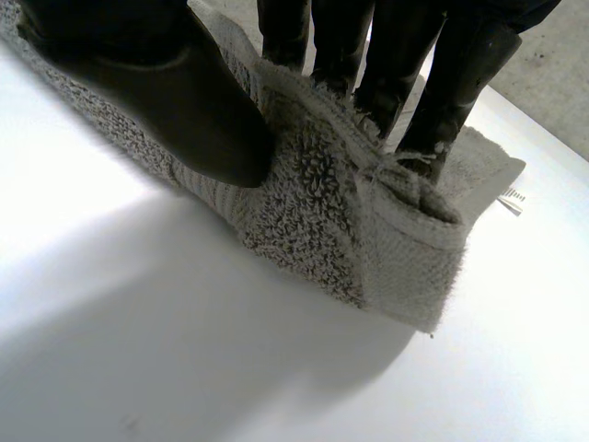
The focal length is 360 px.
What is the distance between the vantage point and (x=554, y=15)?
21.92 inches

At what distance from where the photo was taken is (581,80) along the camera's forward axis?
559mm

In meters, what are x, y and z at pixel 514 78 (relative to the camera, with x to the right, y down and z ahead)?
(0.382, -0.237, 0.613)

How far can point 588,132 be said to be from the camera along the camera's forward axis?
1.877 feet

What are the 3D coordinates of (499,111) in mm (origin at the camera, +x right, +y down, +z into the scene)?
(322, -164, 557)

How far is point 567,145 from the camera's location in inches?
23.27

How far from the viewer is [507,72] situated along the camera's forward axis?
0.616m

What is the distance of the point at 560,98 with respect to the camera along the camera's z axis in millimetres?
581

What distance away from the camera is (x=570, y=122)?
0.583 meters

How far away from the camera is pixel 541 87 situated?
59.3 cm

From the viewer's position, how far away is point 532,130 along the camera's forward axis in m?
0.567
